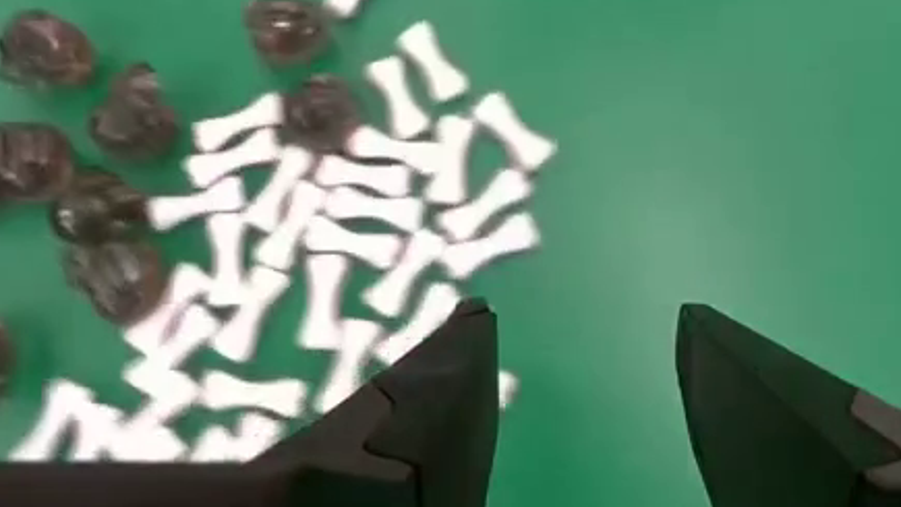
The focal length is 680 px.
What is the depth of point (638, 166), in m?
0.198
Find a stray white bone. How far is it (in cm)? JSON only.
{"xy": [220, 199], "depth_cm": 18.2}
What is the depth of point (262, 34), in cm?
19.3
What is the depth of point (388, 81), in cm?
19.4
